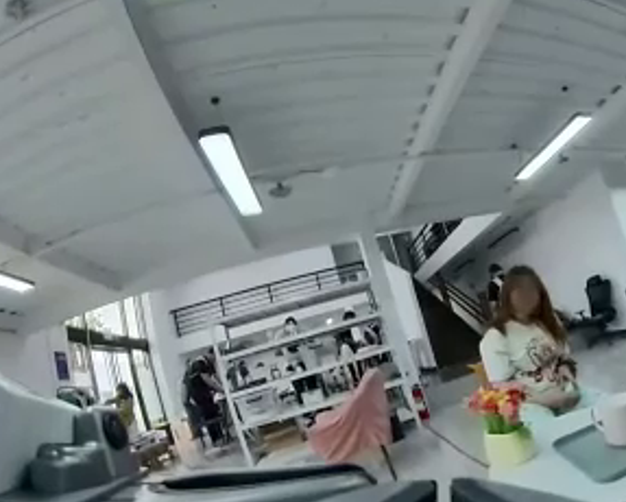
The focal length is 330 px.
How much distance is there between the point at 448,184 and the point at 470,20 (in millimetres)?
2623

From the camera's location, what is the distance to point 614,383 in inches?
87.97

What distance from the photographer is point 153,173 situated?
2.97 m

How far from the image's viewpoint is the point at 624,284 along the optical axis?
3.41m

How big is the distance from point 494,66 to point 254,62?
1.82 m

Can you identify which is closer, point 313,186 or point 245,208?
point 245,208

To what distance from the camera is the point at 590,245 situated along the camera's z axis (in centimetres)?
395.5

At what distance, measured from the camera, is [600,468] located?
0.34m

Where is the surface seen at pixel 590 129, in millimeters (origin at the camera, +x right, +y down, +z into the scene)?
(3123, -1668, 3007)

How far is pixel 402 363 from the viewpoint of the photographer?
380.3 centimetres

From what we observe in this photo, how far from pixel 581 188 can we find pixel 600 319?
220.8cm

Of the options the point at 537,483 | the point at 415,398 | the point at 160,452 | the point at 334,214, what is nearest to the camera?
the point at 537,483

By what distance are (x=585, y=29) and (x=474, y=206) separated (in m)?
3.16

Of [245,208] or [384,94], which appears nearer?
[384,94]

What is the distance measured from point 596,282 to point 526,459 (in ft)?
16.78

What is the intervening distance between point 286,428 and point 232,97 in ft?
11.17

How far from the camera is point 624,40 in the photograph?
5.988ft

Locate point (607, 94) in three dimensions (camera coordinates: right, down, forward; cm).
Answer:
(291.5, -190.4, 253.0)

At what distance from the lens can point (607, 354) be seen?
3.18 metres

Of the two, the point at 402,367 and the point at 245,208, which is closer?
the point at 245,208

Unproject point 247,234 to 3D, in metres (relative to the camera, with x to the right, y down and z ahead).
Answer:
(-0.789, -0.201, 4.225)

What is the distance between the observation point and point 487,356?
132.1cm

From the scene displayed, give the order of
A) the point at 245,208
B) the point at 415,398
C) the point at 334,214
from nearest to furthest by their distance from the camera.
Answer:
the point at 245,208 < the point at 415,398 < the point at 334,214
